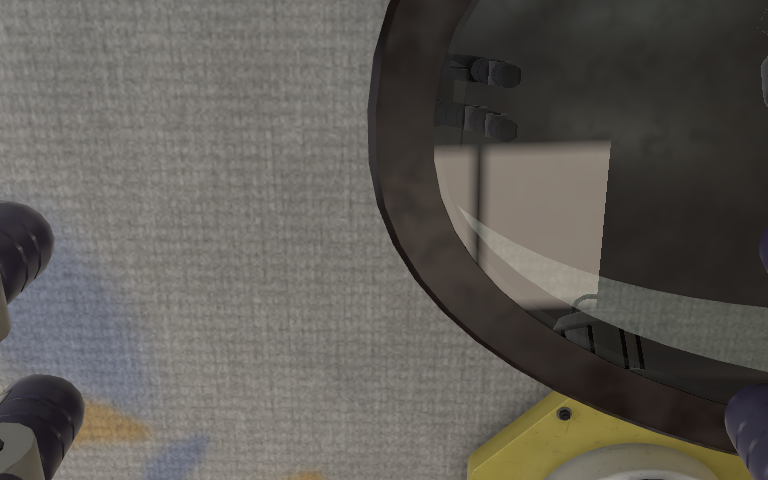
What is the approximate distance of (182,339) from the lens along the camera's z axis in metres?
1.092

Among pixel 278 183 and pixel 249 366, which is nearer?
pixel 278 183

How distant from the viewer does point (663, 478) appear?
102.0 cm

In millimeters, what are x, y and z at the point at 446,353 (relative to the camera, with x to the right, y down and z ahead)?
(106, 193, 1089)

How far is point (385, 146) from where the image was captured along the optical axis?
449mm

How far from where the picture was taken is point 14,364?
111.6 cm

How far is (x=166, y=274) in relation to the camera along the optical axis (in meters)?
1.052

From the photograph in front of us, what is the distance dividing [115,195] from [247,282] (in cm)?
24.7

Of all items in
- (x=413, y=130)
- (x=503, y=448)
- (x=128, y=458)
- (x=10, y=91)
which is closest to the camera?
(x=413, y=130)

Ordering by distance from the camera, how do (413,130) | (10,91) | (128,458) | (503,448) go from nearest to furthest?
(413,130)
(10,91)
(503,448)
(128,458)

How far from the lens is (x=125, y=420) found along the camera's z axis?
1.149m

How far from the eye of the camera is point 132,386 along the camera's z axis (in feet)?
3.691

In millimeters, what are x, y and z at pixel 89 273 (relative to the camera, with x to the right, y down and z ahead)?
(-485, 55, 1055)

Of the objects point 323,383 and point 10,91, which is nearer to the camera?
point 10,91

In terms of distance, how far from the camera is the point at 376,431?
114.5 centimetres

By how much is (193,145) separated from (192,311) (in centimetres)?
28.2

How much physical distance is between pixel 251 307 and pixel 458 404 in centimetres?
39.7

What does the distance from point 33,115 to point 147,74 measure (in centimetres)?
19.1

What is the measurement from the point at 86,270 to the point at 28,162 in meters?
0.191

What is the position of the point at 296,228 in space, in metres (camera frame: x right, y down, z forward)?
(-0.139, -0.018, 1.020)

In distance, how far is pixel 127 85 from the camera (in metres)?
0.951

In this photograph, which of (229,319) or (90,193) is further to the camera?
(229,319)

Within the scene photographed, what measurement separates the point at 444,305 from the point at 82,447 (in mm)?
965
